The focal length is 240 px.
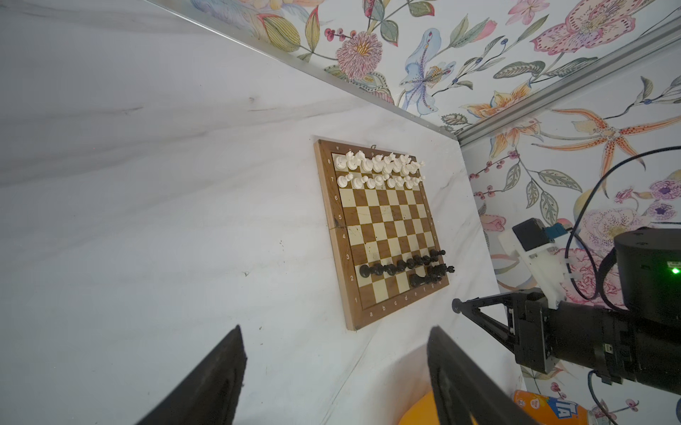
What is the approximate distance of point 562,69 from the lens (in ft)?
1.763

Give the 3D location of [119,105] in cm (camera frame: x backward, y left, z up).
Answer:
(-21.9, 20.0, 8.7)

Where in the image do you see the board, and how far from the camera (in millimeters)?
(387,220), 380 millimeters

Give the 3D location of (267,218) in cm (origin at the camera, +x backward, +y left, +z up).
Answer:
(-27.6, 8.1, -1.3)

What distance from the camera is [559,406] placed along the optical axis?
42.8 centimetres

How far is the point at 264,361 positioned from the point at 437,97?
0.617 meters

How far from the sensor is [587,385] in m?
0.526

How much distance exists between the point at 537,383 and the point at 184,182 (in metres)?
0.856

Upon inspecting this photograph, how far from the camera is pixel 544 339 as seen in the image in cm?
24.4

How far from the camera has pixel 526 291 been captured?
0.926ft

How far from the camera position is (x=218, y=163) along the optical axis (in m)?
0.260

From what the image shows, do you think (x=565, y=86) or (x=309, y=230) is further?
(x=565, y=86)

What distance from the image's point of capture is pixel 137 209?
207 millimetres

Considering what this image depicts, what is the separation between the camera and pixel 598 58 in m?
0.516

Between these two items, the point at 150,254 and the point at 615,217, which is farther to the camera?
the point at 615,217

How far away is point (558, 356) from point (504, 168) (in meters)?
0.541

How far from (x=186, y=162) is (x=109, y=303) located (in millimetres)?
128

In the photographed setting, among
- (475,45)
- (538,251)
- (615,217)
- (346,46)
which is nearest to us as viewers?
(538,251)
